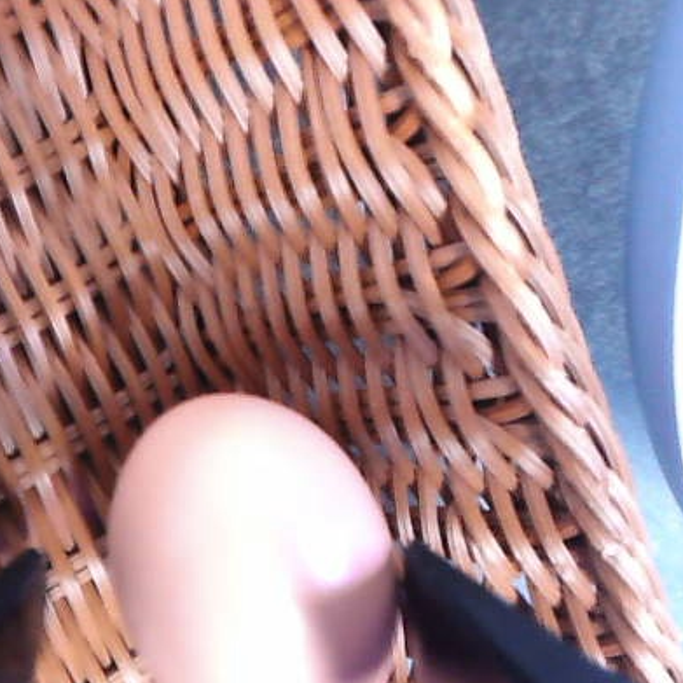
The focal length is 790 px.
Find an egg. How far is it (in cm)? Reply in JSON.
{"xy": [248, 568], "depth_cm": 11.2}
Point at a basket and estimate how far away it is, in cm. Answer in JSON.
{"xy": [353, 219], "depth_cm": 11.7}
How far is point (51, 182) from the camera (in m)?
0.133
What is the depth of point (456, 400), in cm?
12.1
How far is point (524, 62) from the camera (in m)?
0.180
